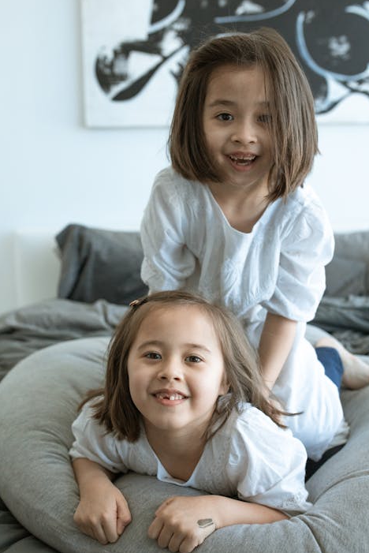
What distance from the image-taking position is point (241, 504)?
1.17 metres

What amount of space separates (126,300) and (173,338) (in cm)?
166

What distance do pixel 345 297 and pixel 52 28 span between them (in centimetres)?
182

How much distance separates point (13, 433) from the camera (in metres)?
1.45

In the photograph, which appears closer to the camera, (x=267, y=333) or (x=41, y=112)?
(x=267, y=333)

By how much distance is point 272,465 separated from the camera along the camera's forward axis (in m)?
1.19

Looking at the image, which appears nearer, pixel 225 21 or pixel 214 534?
pixel 214 534

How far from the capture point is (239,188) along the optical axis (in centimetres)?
145

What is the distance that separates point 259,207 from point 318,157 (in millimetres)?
1955

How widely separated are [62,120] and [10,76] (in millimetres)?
314

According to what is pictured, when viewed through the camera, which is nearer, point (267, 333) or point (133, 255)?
point (267, 333)

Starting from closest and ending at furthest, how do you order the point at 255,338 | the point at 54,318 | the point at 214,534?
the point at 214,534 → the point at 255,338 → the point at 54,318

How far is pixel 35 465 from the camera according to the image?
4.31 ft

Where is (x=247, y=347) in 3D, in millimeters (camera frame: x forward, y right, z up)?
(1332, 123, -139)

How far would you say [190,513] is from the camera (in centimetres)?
109

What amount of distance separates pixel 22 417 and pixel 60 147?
6.57ft

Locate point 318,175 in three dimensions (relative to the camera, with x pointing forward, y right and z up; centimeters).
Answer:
(327, 64, 48)

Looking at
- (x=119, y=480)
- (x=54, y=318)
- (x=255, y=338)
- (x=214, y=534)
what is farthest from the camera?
(x=54, y=318)

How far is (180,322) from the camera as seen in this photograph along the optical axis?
120 centimetres

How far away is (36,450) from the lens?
1.36m

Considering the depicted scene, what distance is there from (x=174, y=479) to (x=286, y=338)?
0.40m

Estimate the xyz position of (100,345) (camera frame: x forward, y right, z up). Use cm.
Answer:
(199, -25, -20)

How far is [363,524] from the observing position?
1085mm
